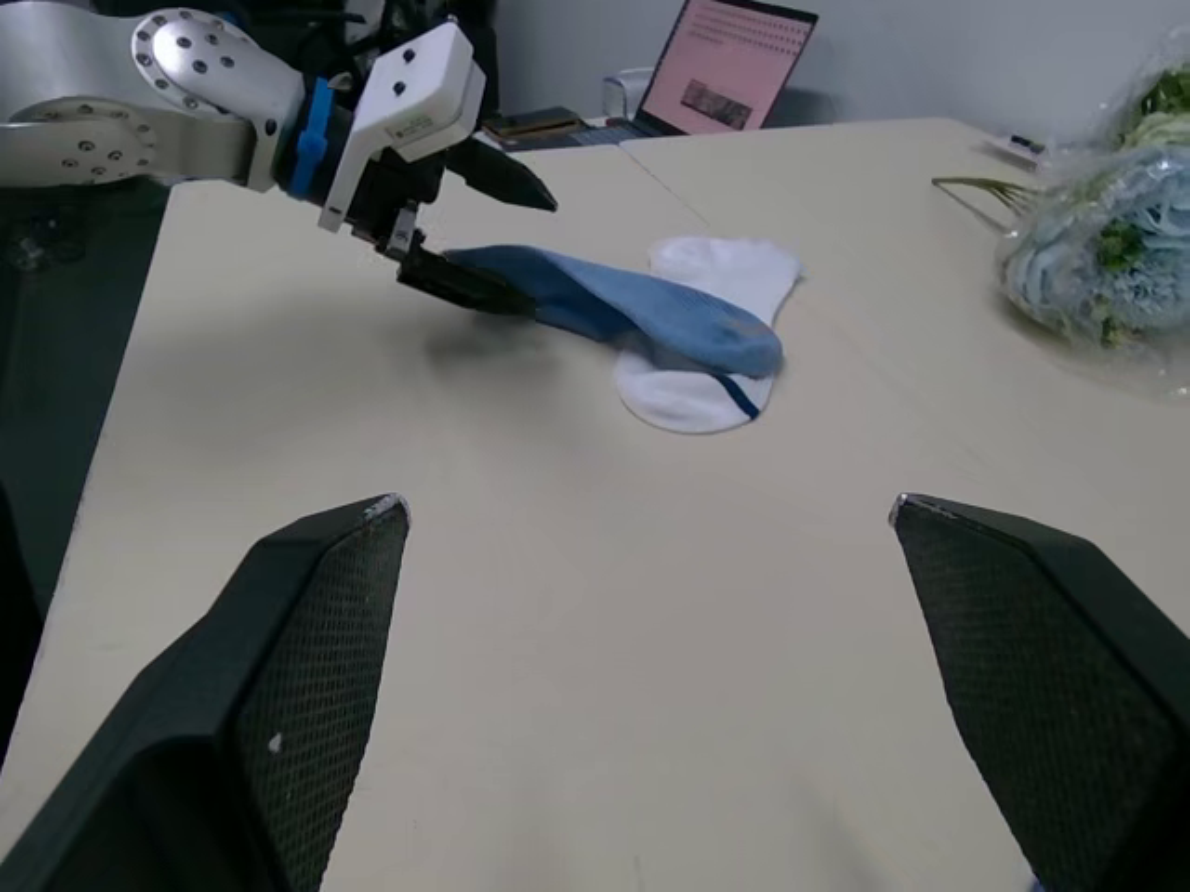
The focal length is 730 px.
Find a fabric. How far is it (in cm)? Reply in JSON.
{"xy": [672, 391], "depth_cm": 36.5}
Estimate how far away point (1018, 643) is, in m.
0.074
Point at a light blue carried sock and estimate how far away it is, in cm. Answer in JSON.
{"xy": [605, 305], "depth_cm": 41.8}
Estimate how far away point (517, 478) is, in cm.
31.8
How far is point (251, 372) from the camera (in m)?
0.372
